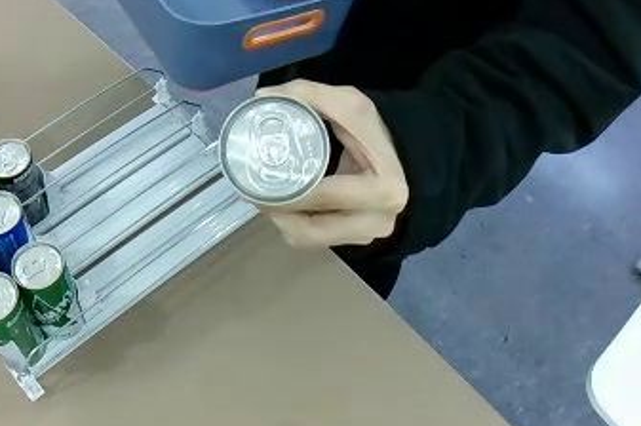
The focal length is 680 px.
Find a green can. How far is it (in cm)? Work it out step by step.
Pixel: (42, 276)
Edges: (24, 301), (73, 279)
Apparent size = sqrt((73 - 24)^2 + (301 - 279)^2) = 54 px
Physical size ≈ 5.2 cm
Depth = focal length * physical size / apparent size = 680 * 5.2 / 54 = 65.5 cm
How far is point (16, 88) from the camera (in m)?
0.89
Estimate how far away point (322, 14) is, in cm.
55.6
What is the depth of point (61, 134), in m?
0.86
